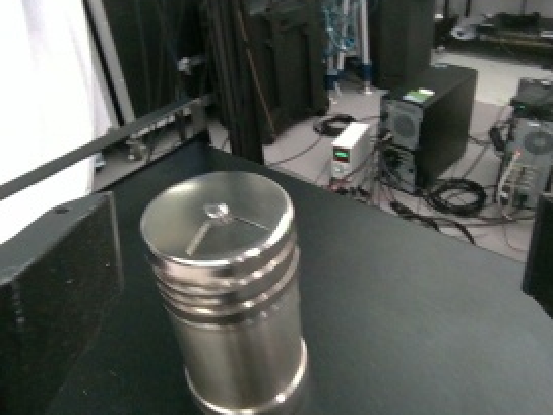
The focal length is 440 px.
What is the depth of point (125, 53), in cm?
177.8
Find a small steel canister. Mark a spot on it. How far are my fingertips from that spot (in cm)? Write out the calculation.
Where the fingertips would meet: pixel (315, 209), depth: about 11.2 cm
Small steel canister: pixel (218, 226), depth: about 11.3 cm
Ahead = object depth - fingertip depth = 11.3 - 11.2 = 0.1 cm
Right of the fingertips: about -2.5 cm
Down from the fingertips: about 0.4 cm
Distance = sqrt(ahead^2 + right^2 + down^2) = sqrt(0.1^2 + (-2.5)^2 + 0.4^2) = 2.5 cm
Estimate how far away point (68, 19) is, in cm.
150.3
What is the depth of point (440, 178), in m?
1.694
